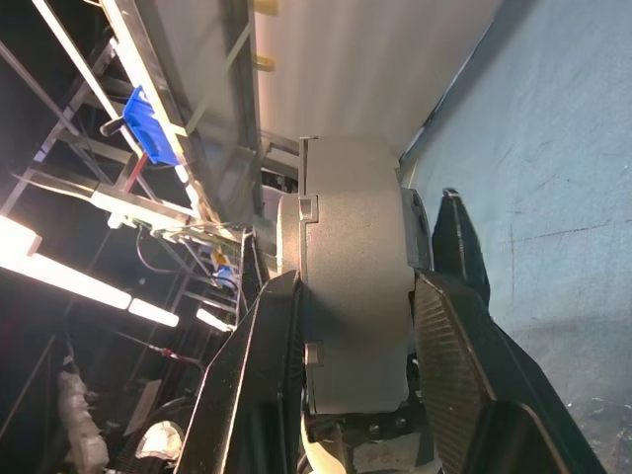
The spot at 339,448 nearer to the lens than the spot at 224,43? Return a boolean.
true
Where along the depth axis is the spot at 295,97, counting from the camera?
around 0.879m
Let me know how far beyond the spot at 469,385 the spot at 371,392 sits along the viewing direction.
around 0.034m
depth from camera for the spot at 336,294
around 0.093m
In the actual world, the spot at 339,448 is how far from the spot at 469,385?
around 0.074m
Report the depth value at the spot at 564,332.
around 0.208m
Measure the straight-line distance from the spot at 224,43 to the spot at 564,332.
around 0.617m
